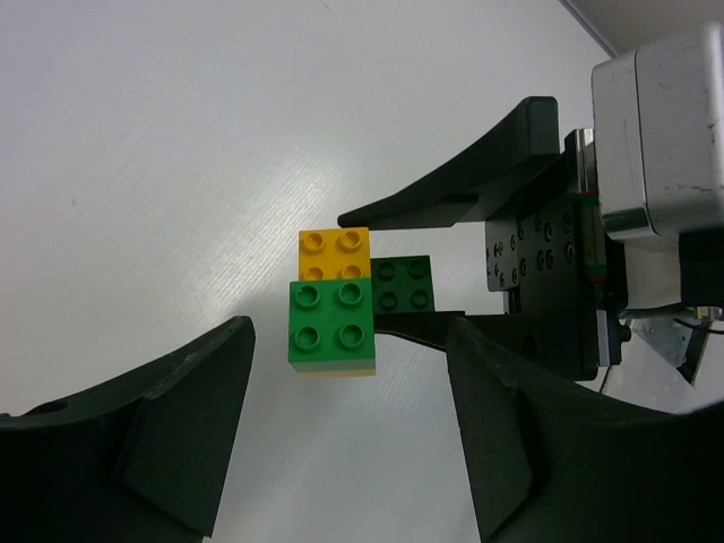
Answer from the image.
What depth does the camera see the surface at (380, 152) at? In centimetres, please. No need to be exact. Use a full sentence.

The estimated depth of the surface at (380, 152) from the camera is 42 centimetres.

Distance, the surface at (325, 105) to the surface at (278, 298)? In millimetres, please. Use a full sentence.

A string stretched from the surface at (325, 105) to the surface at (278, 298) would measure 185 millimetres.

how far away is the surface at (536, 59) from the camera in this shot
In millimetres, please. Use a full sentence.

The surface at (536, 59) lies at roughly 532 millimetres from the camera.

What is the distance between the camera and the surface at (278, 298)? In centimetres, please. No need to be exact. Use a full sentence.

Relative to the camera, the surface at (278, 298) sits at a depth of 37 centimetres.

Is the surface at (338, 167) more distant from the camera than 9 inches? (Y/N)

Y.

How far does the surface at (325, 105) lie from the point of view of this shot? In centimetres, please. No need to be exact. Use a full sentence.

In this image, the depth of the surface at (325, 105) is roughly 41 centimetres.

